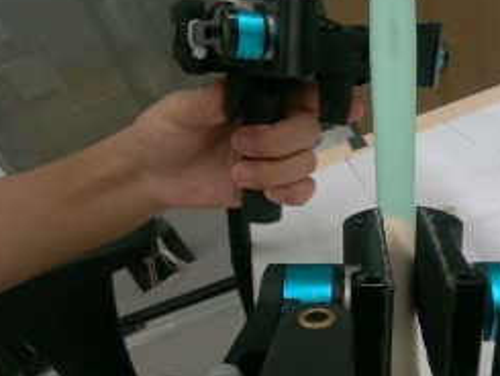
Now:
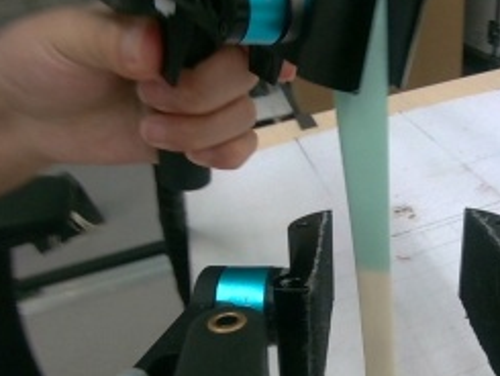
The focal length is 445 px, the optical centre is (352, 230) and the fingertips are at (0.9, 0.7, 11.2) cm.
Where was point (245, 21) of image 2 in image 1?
[235, 45]
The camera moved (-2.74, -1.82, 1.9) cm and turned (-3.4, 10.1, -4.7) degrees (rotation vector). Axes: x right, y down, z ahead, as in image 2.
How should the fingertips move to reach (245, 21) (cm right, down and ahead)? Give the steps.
Match in image 1: (235, 45)
Lens distortion: small
Corrected for the turn = (235, 45) rotated by (3.4, -10.1, 4.7) degrees = (160, -13)
Shift in x = 160 - 245 = -85 px
Pixels from centre = 160 - 352 = -192 px
Depth = (focal length · move right - pixels from centre · move ahead) / shift = (445 · (-2.74) - (-192) · 1.9) / (-85) = (-1219.3 - (-364.8)) / (-85) = -854.5 / (-85) = 10.1 cm
Right of the camera = (x - centre x) · depth / focal length = (245 - 352) · 10.1 / 445 = -2.4 cm
Down from the camera = (y - centre y) · depth / focal length = (21 - 230) · 10.1 / 445 = -4.7 cm
From the fingertips = (right, down, depth) - fingertips = (-2.4, -4.7, 10.1) - (0.9, 0.7, 11.2) = (-3.3, -5.4, -1.1) cm
Is that point where the fingertips would close? no
